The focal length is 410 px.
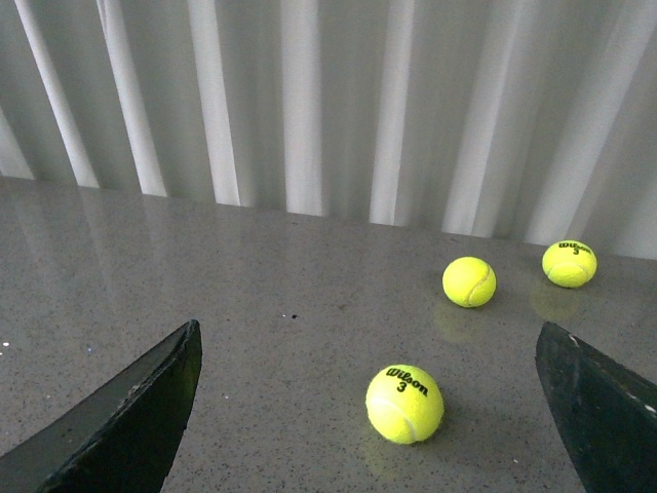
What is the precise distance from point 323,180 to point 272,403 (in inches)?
16.59

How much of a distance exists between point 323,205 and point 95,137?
45.7cm

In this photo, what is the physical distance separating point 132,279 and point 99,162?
1.215ft

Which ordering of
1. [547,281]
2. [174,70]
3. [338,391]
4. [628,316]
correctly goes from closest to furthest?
[338,391], [628,316], [547,281], [174,70]

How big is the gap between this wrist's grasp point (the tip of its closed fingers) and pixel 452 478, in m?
0.308

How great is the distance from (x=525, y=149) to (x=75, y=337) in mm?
672

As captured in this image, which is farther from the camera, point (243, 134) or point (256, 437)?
point (243, 134)

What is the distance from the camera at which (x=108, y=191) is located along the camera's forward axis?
83.4 cm

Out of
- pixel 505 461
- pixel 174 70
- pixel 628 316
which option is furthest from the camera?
pixel 174 70

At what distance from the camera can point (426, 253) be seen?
26.09 inches

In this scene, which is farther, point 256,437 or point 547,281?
point 547,281

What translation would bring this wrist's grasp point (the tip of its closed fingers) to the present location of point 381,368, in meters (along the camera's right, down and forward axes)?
(0.049, 0.105, 0.344)

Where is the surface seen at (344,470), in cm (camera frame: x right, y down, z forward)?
(1.4, 18.5, 34.5)

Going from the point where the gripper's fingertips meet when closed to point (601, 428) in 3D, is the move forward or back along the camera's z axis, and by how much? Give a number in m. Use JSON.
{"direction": "back", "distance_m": 0.023}

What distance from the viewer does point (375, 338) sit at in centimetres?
48.6

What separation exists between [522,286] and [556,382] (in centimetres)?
55.0

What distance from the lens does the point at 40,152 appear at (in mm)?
827

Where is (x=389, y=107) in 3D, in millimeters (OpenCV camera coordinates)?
(95, -225, 634)

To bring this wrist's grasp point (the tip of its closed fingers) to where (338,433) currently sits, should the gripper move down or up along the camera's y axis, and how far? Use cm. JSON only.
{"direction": "down", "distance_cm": 14.5}

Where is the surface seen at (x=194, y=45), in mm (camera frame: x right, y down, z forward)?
(-209, -323, 635)

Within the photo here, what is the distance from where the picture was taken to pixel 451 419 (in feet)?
1.287

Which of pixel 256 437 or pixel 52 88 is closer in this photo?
pixel 256 437

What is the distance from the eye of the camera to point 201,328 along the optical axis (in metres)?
0.493

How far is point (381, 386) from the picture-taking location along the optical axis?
360 mm

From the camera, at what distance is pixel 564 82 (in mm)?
579

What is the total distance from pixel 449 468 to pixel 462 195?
0.460 metres

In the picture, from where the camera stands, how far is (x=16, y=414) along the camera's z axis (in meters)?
0.383
